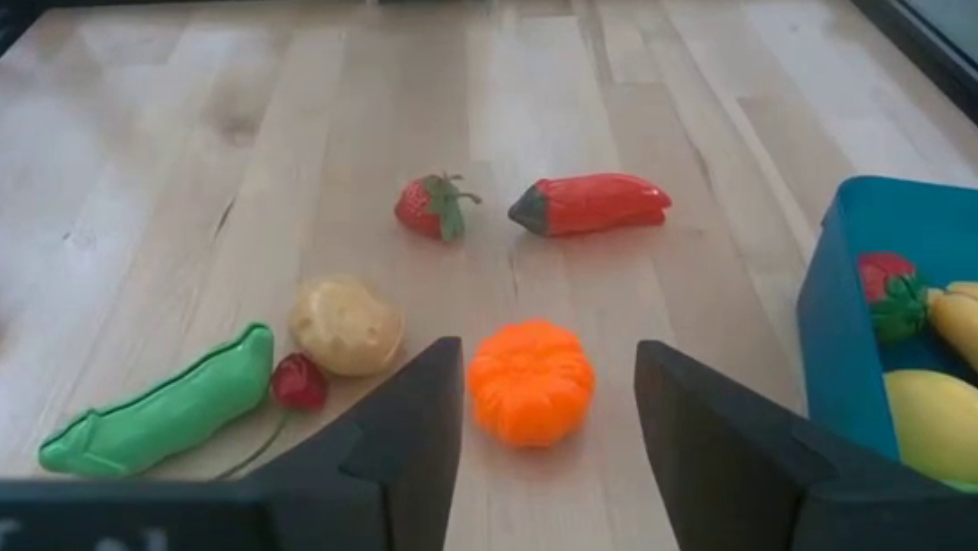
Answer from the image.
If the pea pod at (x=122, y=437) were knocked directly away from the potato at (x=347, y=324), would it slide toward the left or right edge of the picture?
Left.
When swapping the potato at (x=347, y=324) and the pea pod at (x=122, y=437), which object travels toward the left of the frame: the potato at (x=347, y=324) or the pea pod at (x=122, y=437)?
The potato.
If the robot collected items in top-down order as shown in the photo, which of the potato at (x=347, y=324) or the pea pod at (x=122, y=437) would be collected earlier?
The potato.
